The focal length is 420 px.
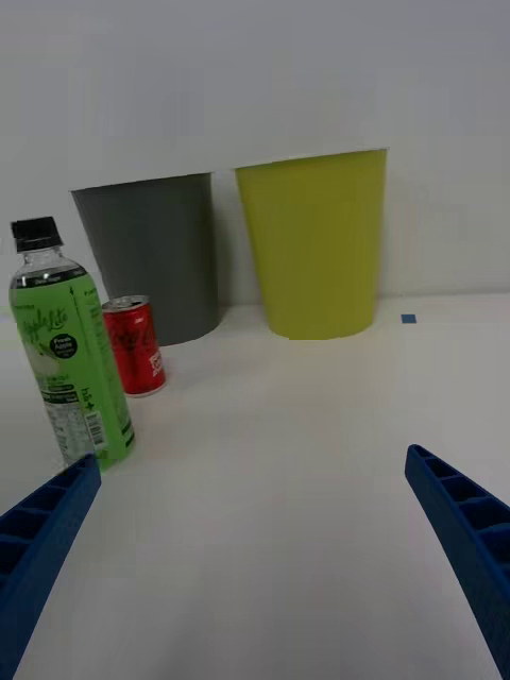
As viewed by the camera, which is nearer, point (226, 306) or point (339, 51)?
point (339, 51)

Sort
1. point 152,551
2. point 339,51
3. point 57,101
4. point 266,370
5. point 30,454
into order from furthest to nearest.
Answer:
point 57,101 → point 339,51 → point 266,370 → point 30,454 → point 152,551

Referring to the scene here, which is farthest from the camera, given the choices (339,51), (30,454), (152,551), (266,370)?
(339,51)

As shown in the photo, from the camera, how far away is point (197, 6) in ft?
1.87

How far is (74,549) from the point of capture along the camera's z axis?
0.28m

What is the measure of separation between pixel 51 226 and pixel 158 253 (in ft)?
0.82

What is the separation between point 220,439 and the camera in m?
0.38

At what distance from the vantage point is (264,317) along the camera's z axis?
2.224ft

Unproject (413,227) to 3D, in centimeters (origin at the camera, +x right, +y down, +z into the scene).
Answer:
(24.8, -17.5, 64.3)

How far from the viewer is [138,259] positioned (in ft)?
1.81

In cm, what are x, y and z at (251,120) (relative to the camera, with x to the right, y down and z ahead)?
(-0.3, -32.9, 61.7)

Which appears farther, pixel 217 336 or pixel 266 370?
pixel 217 336

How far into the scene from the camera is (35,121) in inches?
25.97

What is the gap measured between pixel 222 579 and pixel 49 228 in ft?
0.87

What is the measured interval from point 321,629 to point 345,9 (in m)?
0.68

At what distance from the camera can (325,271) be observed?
1.700 feet

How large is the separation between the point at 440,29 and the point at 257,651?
69.0 centimetres

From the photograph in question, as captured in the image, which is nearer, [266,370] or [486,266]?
[266,370]

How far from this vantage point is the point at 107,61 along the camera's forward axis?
609 millimetres

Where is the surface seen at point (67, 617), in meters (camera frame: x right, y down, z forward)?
(-0.106, 0.157, 0.234)

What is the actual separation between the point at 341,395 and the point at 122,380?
0.784 feet

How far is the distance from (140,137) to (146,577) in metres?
0.62

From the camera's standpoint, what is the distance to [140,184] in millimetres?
505
